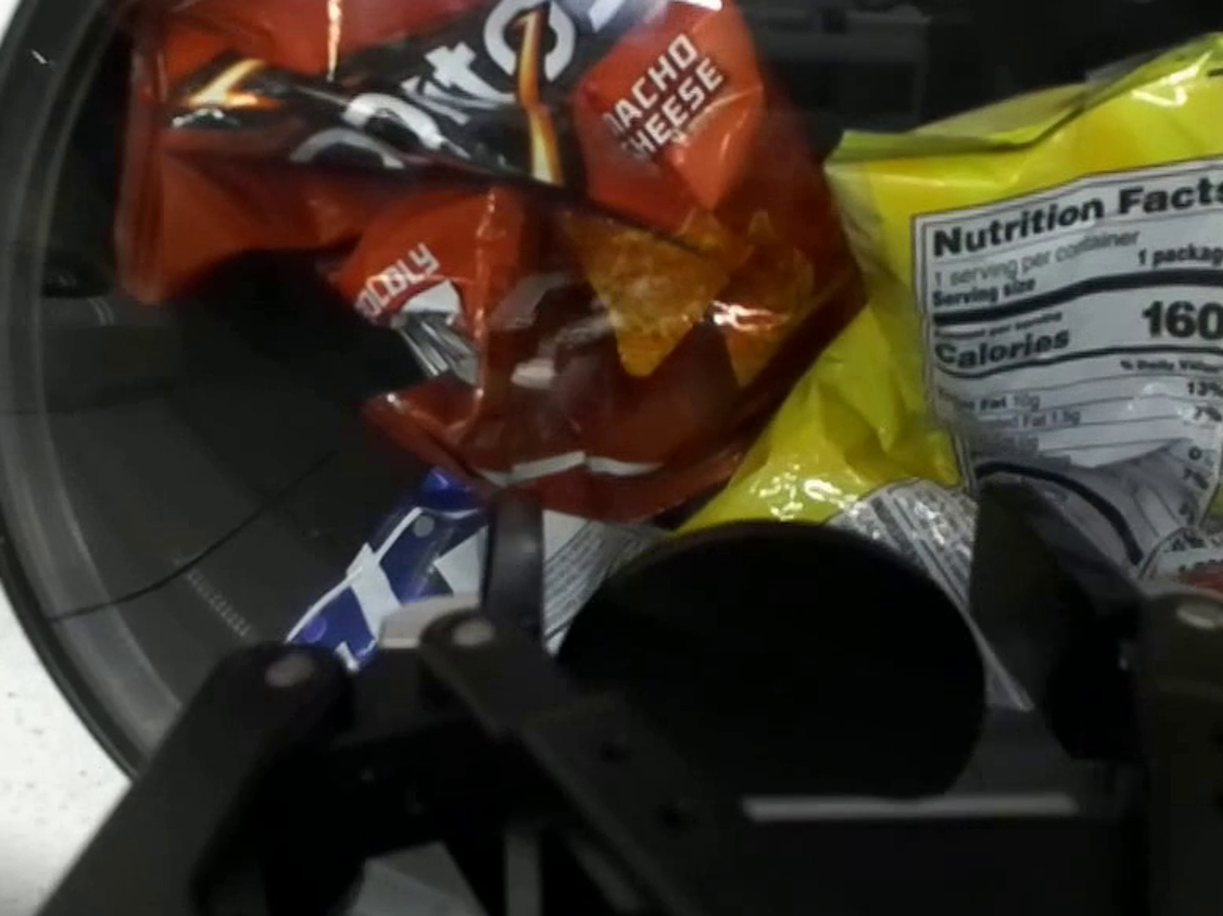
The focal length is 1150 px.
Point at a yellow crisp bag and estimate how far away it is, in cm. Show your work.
Position in the image: (1181, 247)
Edges: (1090, 511), (1141, 63)
Apparent size = √((1141 - 1090)² + (511 - 63)²) = 451 px
Real size ≈ 7.1 cm
Distance = focal length × real size / apparent size = 1150 × 7.1 / 451 = 18.1 cm
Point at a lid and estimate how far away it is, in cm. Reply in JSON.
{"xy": [671, 200], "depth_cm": 19.7}
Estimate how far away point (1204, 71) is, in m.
0.161
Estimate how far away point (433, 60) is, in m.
0.193
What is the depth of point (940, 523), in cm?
19.4
